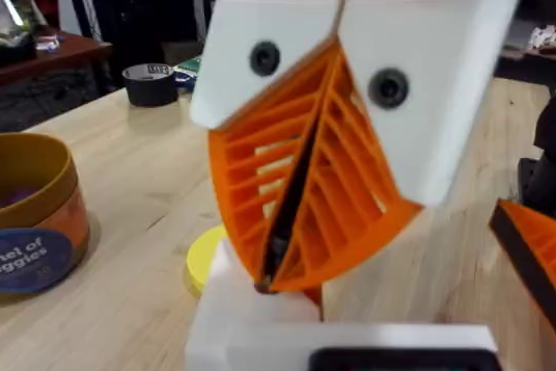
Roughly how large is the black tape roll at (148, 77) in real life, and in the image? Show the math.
Real span ≈ 7.8 cm
Edges: (127, 89), (174, 81)
Apparent span = √((174 − 127)² + (89 − 81)²) = 48 px
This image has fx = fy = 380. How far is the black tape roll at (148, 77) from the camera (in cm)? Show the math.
Depth = focal length × real span ÷ apparent span = 380 × 7.8 ÷ 48 = 61.8 cm
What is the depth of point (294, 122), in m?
0.136
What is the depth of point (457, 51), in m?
0.104
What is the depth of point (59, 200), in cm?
31.5
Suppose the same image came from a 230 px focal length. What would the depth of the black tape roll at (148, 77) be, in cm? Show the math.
Depth = focal length × real span ÷ apparent span = 230 × 7.8 ÷ 48 = 37.4 cm
